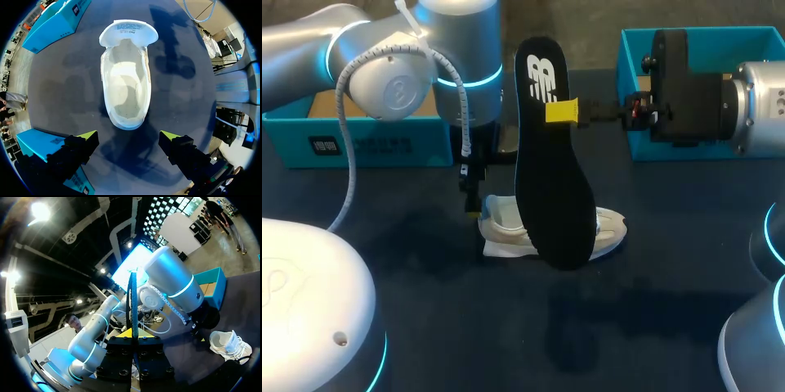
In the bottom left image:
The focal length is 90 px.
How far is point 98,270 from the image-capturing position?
5817 mm

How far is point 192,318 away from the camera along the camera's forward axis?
230 mm

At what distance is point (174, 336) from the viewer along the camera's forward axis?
59.0 cm

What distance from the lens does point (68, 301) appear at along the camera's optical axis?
5.022 meters

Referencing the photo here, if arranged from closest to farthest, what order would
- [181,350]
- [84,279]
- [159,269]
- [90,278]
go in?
[159,269]
[181,350]
[84,279]
[90,278]

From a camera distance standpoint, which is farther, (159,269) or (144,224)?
(144,224)

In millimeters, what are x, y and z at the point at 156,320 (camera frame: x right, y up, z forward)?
(692, -772, 2699)

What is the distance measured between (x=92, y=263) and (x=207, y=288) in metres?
6.128

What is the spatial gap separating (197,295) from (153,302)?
0.492ft

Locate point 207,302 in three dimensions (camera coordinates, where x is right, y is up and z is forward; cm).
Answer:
(23.5, -1.8, 20.7)

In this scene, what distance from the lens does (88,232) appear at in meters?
3.139

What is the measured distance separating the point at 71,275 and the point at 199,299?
19.655 ft

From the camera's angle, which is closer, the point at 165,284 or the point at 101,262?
the point at 165,284

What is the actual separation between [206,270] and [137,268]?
229.9 centimetres

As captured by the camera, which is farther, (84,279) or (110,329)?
(84,279)

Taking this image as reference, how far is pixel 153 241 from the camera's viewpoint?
5.767 m

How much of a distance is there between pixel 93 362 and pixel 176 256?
457 mm

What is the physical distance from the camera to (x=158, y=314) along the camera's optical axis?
9.769 ft

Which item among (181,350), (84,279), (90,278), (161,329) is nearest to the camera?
(181,350)

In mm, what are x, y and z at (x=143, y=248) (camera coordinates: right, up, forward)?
(154, 999, 1543)

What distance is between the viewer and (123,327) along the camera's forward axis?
3.778 metres

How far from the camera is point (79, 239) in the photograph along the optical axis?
3054 mm

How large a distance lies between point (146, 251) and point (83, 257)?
452.3 centimetres
